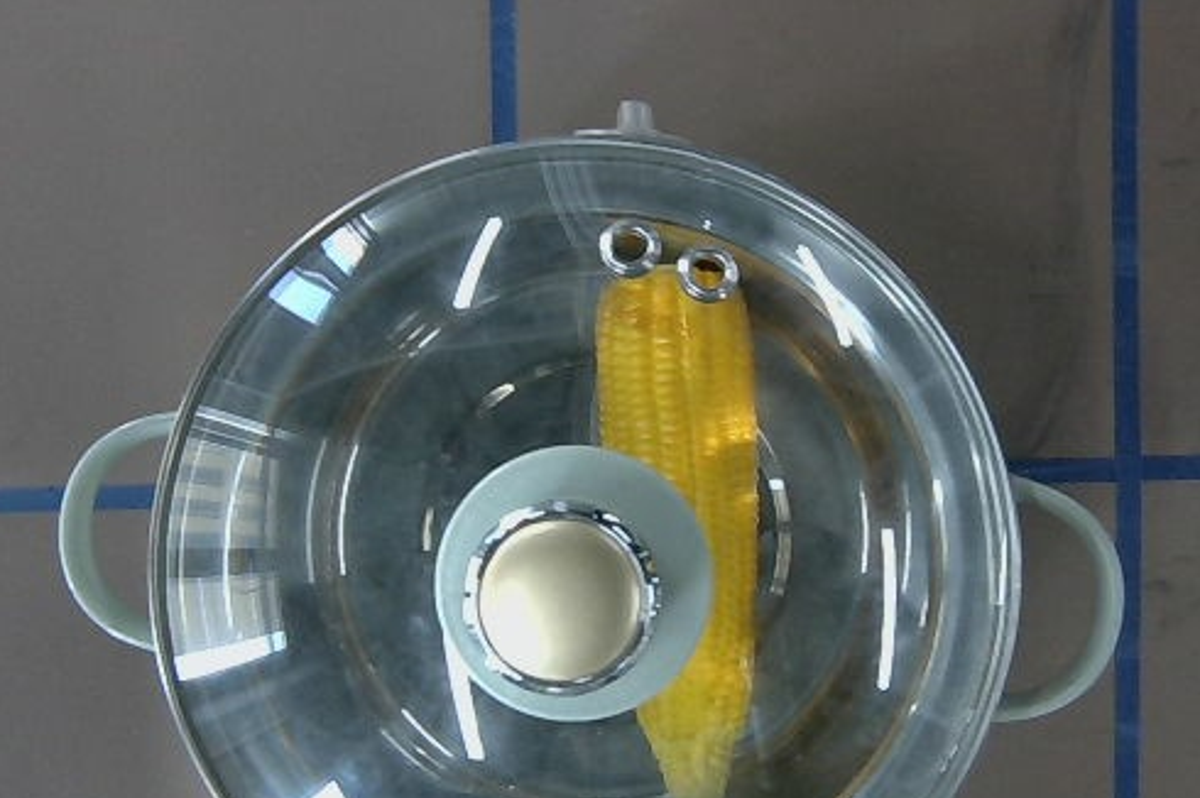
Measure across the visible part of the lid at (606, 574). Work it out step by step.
Physical size ~ 23.6 cm
Endpoints: (204, 369), (969, 760)
Size in pixels = sqrt((969 - 204)**2 + (760 - 369)**2) = 859 px
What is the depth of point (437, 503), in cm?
39.2
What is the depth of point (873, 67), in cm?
43.8
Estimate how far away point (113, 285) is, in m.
0.448
